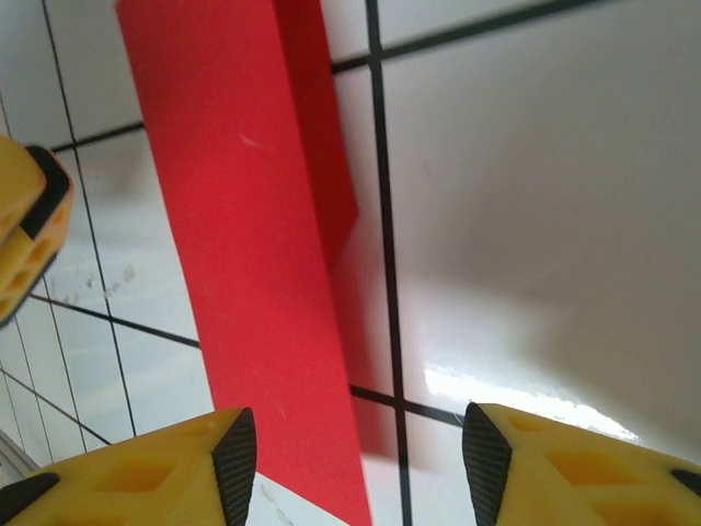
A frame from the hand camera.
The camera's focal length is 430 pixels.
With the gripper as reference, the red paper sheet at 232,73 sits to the left.
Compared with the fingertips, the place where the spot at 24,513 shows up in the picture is lower.
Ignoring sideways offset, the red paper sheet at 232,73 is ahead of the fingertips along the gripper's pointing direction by 7.7 centimetres.
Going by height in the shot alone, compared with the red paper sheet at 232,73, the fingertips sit lower.
